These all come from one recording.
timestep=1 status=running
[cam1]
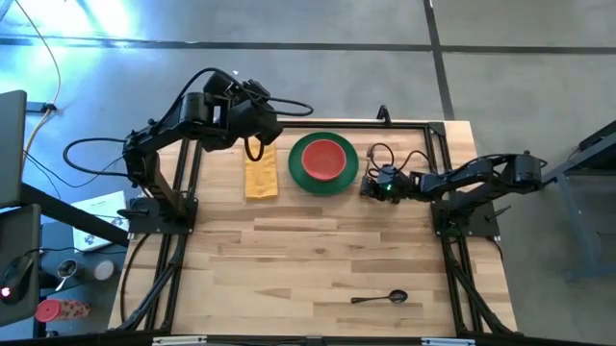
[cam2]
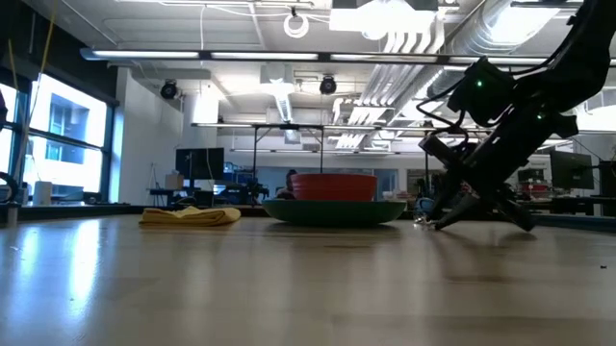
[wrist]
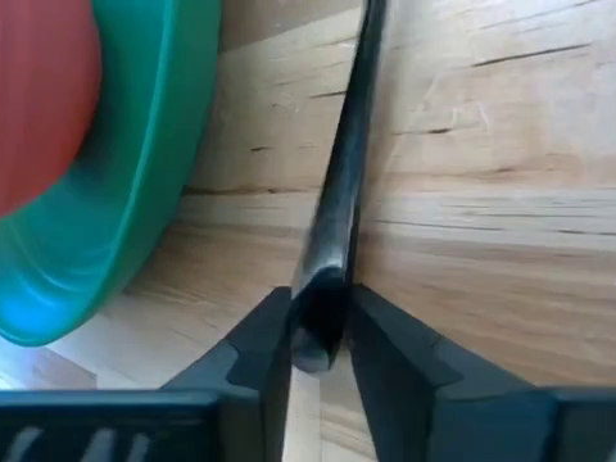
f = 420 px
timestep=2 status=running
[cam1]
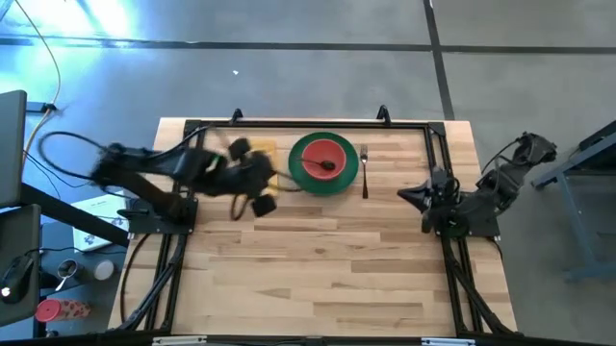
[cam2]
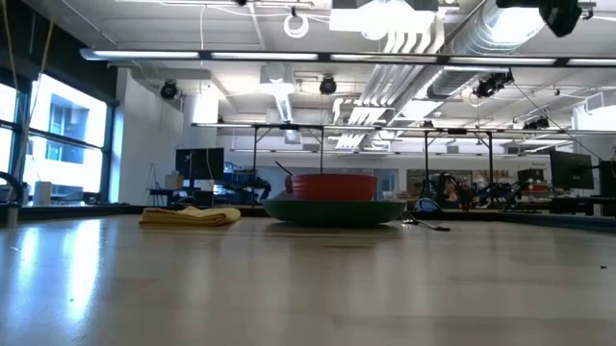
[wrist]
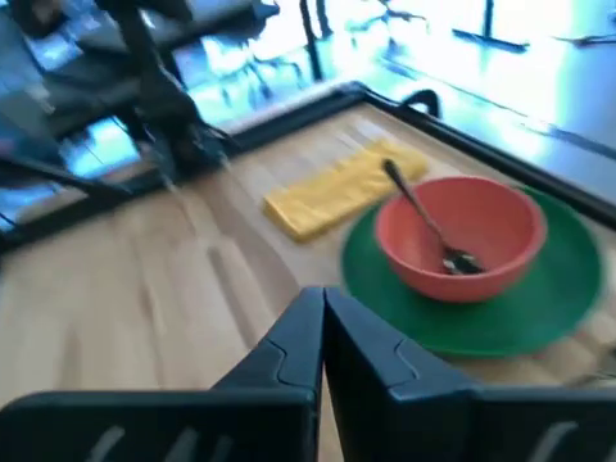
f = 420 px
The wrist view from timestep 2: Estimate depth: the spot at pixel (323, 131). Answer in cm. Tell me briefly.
About 82.5 cm from the camera.

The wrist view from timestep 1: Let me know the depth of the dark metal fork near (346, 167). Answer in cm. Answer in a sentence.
It's 10.4 cm away.

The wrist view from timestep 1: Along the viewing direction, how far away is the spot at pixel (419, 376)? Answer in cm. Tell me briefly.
Depth: 6.5 cm.

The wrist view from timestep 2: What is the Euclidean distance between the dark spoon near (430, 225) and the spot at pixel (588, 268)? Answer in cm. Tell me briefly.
About 15.7 cm, straight-line.

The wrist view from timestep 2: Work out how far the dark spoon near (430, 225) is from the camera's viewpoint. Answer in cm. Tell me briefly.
About 48.4 cm from the camera.

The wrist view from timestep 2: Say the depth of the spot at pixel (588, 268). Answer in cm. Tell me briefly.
42.7 cm or so.

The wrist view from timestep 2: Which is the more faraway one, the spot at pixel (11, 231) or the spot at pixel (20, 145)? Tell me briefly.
Farther: the spot at pixel (20, 145)

